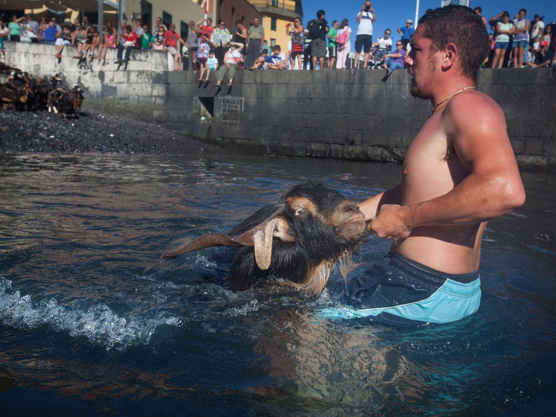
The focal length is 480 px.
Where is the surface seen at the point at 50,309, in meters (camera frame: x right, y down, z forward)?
(-1.54, 0.68, 3.29)

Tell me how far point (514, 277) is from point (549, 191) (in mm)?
6668

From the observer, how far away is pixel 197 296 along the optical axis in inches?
146

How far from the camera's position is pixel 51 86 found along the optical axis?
18094mm

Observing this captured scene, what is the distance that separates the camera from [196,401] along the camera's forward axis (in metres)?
2.27

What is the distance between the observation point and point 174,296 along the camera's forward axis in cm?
372

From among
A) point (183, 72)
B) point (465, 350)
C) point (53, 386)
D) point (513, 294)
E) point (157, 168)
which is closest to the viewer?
point (53, 386)

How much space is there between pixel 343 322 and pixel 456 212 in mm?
1057

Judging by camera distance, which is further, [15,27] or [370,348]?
[15,27]

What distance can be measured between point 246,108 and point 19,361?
16785mm

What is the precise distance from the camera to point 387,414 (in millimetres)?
2191

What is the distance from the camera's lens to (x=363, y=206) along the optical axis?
3607 millimetres

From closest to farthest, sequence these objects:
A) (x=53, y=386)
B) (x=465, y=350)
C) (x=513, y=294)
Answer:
(x=53, y=386), (x=465, y=350), (x=513, y=294)

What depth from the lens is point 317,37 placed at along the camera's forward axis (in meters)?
16.9

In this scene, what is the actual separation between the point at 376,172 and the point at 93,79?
1417 cm

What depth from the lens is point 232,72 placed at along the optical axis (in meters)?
18.6

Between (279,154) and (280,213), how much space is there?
14.9 m

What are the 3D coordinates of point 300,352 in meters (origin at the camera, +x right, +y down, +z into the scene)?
(0.13, 0.82, 2.76)

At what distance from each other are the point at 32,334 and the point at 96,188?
18.8ft

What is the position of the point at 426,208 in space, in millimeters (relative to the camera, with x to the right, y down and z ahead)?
(795, 1, 2579)

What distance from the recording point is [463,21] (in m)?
2.77

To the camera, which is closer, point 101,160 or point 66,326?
point 66,326

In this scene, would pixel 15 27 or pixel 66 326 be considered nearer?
pixel 66 326
